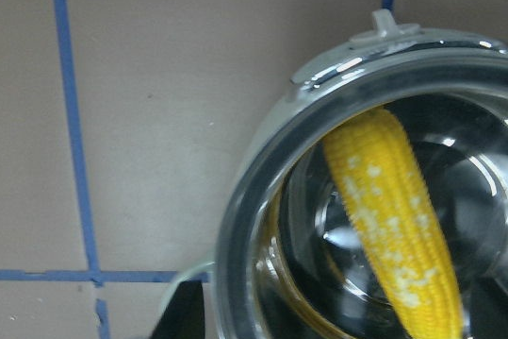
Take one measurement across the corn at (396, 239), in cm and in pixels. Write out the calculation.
Physical size ≈ 4.7 cm
Edges: (365, 252), (438, 224)
Size in pixels = √((438 - 365)² + (252 - 224)²) = 78 px
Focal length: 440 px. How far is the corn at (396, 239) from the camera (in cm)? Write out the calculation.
Distance from the camera = focal length · physical size / size in pixels = 440 · 4.7 / 78 = 26.5 cm
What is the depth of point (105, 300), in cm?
37.4
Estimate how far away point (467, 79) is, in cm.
20.1
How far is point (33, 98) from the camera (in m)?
0.344
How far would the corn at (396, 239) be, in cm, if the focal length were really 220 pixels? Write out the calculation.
Distance from the camera = focal length · physical size / size in pixels = 220 · 4.7 / 78 = 13.3 cm
